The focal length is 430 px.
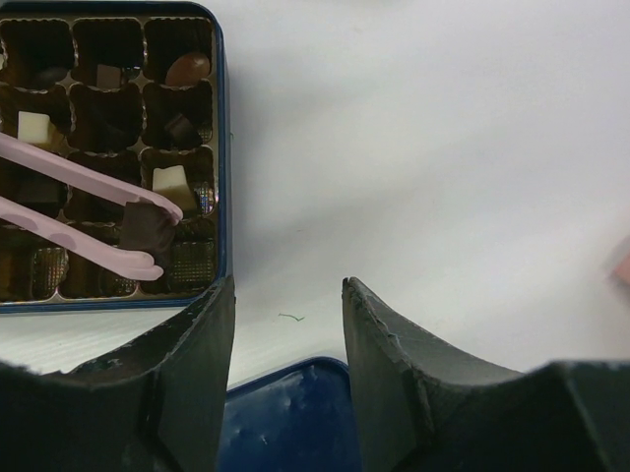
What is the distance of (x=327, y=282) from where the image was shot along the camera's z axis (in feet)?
0.95

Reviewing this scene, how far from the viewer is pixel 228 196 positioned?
0.25m

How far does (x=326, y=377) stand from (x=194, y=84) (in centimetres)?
20.2

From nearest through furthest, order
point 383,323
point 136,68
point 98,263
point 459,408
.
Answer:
1. point 459,408
2. point 383,323
3. point 98,263
4. point 136,68

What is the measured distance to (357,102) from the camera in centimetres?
31.7

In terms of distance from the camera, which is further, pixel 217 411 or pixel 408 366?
pixel 217 411

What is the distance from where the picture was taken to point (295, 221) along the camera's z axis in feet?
0.97

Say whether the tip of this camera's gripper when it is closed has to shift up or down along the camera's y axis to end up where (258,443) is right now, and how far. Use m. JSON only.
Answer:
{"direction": "down", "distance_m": 0.111}

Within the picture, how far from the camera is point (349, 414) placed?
10.57 inches

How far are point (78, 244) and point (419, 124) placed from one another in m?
0.24

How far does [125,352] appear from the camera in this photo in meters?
0.08

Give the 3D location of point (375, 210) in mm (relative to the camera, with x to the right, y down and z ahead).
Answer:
(42, -18, 302)

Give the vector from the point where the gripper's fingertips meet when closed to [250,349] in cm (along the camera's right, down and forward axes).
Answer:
(-3.2, 5.7, 12.5)

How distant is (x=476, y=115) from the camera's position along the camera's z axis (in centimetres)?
32.6

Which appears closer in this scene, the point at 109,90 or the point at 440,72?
the point at 109,90

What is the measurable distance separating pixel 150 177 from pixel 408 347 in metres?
0.21

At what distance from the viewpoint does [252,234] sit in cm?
28.9

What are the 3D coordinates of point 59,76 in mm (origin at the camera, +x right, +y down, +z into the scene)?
(-171, -107, 274)

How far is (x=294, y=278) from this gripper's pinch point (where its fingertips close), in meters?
0.14

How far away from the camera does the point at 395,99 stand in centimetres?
32.1

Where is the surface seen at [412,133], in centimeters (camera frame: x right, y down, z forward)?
(7.2, -7.6, 31.7)

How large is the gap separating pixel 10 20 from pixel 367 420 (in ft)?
0.99

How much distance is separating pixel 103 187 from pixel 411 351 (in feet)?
0.54

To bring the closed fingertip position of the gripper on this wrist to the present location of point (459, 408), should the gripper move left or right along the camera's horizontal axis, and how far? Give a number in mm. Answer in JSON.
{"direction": "right", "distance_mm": 26}

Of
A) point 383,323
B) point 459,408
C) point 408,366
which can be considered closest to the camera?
point 459,408

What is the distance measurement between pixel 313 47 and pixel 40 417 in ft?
1.07

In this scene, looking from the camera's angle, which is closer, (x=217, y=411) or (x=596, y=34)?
(x=217, y=411)
